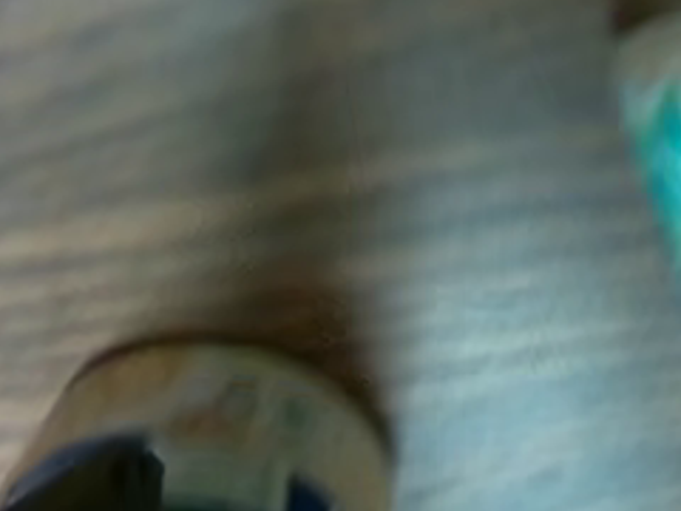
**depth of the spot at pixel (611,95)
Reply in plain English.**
I'd estimate 5.4 inches.

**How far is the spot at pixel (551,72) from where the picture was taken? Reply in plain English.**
Around 5.4 inches.

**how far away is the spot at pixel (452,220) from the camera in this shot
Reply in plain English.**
I'd estimate 6.1 inches.

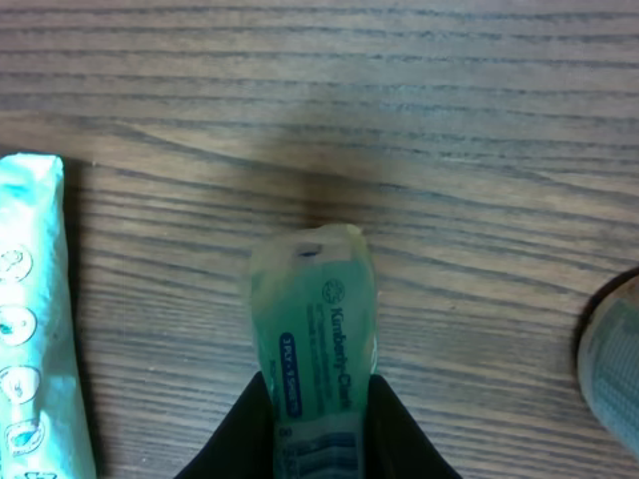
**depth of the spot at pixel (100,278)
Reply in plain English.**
I'd estimate 6.1 inches.

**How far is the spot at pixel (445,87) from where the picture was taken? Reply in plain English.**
Around 5.4 inches.

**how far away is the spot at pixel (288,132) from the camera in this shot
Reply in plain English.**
I'd estimate 5.6 inches.

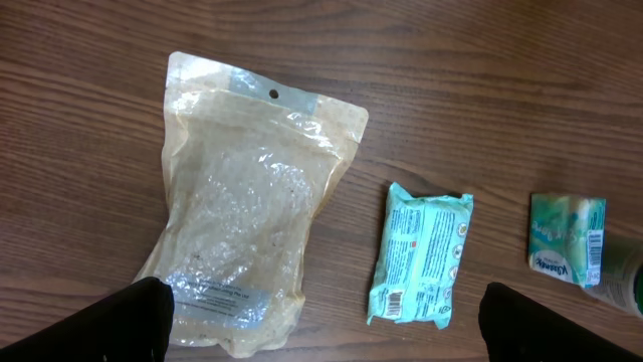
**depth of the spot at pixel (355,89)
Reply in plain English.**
I'd estimate 11.3 inches.

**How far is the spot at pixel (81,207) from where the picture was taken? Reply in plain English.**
Around 10.4 inches.

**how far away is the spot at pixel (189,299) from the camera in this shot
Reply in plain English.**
I'd estimate 9.7 inches.

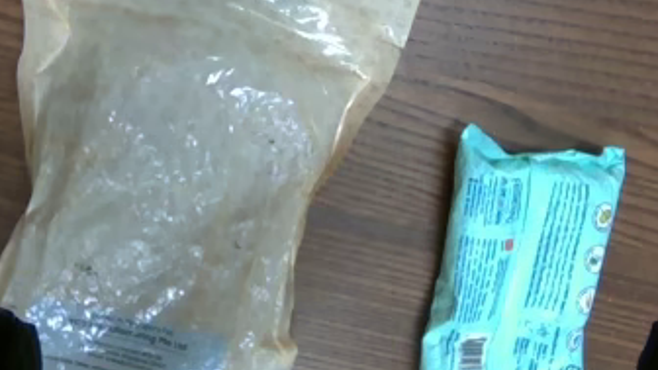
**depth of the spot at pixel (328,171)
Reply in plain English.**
I'd estimate 10.6 inches.

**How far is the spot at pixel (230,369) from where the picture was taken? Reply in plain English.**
Around 10.6 inches.

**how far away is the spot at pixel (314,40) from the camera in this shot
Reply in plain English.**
I'd estimate 10.1 inches.

